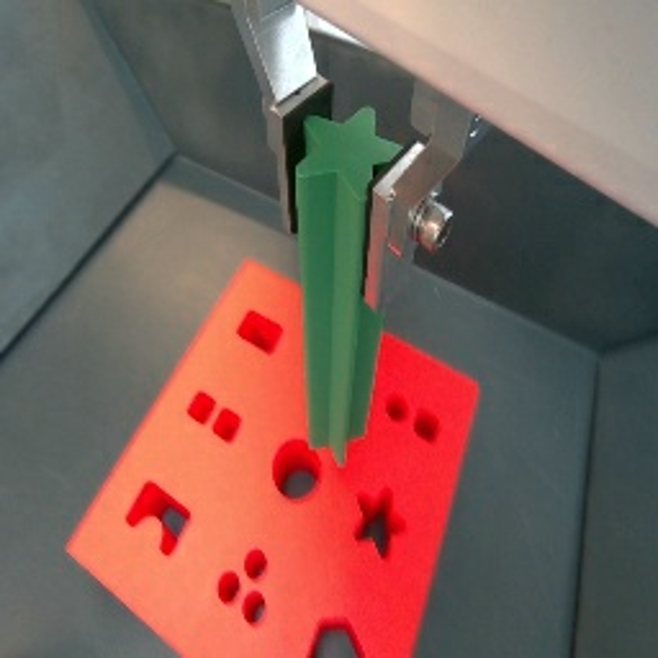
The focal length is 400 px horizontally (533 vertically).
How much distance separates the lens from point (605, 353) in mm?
393

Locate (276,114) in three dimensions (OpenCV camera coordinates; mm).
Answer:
(-14, -51, 126)

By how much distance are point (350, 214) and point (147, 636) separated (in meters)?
0.297

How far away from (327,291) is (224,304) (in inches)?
9.13

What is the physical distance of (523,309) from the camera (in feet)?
1.365

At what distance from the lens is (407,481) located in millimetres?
295

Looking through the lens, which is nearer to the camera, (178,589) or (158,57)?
(178,589)

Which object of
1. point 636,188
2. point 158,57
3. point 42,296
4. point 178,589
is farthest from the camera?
point 158,57

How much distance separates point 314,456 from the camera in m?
0.306

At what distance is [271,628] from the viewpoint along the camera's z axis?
0.254m

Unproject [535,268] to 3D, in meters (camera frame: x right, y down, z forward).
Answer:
(0.205, -0.043, 0.382)

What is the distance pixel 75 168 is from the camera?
0.454m

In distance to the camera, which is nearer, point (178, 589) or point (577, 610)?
point (178, 589)

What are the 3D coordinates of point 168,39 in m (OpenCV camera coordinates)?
(-0.168, -0.238, 0.436)

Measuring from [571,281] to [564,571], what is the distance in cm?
19.1

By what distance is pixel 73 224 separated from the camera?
1.474 ft

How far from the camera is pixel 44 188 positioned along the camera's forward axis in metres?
0.431

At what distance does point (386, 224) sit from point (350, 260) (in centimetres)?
2.3

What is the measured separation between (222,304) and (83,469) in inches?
6.41

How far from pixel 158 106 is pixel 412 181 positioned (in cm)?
50.0

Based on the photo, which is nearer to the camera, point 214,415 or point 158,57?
point 214,415

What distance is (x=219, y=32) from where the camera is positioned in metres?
0.395

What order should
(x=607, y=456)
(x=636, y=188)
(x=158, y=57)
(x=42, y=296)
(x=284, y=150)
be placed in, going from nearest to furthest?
(x=636, y=188)
(x=284, y=150)
(x=607, y=456)
(x=42, y=296)
(x=158, y=57)
